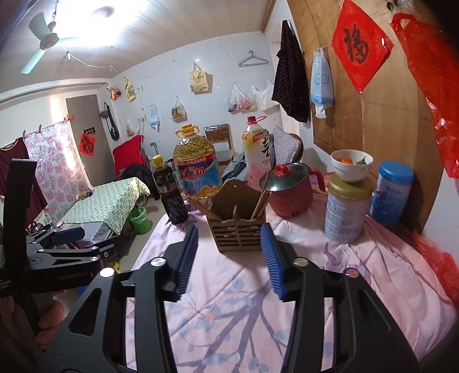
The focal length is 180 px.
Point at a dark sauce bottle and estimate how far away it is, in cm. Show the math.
Position in the image: (171, 197)
Endpoints: (159, 192), (177, 186)
Size in pixels = √((177 - 159)² + (192 - 186)²) = 19 px
Actual size ≈ 6.9 cm
Distance from the camera = focal length × actual size / size in pixels = 180 × 6.9 / 19 = 65.4 cm
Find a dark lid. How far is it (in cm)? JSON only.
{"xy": [289, 175], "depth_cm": 52.6}
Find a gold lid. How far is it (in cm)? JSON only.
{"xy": [359, 190], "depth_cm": 33.5}
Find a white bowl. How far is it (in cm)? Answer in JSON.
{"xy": [348, 172], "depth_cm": 34.3}
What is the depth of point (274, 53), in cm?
186.5
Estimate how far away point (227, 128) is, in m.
2.547
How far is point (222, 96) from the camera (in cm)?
235.8
